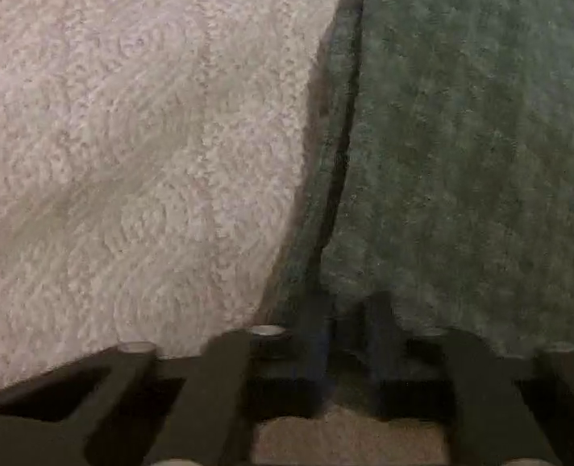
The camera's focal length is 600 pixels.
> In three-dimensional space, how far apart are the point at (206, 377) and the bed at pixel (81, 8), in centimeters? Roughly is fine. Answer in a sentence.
The vector from the point at (206, 377) to the bed at pixel (81, 8) has a length of 11 centimetres.
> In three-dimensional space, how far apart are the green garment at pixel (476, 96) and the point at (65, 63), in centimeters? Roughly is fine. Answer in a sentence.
The vector from the green garment at pixel (476, 96) to the point at (65, 63) has a length of 14 centimetres.
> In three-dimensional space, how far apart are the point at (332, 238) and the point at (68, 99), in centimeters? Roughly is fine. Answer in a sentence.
The vector from the point at (332, 238) to the point at (68, 99) has a length of 8 centimetres.
